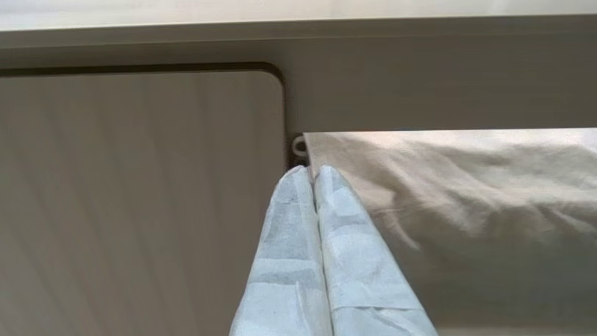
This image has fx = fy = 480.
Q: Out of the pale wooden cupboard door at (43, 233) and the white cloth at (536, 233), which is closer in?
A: The nearer one is the pale wooden cupboard door.
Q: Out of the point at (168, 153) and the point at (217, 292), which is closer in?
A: The nearer one is the point at (168, 153).
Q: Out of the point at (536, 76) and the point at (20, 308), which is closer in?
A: The nearer one is the point at (536, 76).
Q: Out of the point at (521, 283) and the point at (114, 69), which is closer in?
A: The nearer one is the point at (114, 69).
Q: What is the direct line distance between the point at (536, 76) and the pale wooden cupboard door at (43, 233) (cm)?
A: Best guess: 50.2 cm.
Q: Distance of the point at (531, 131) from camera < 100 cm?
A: yes
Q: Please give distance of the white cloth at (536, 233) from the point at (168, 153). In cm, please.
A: I'd say 53.1 cm.
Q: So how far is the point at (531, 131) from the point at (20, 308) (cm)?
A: 75.7 cm
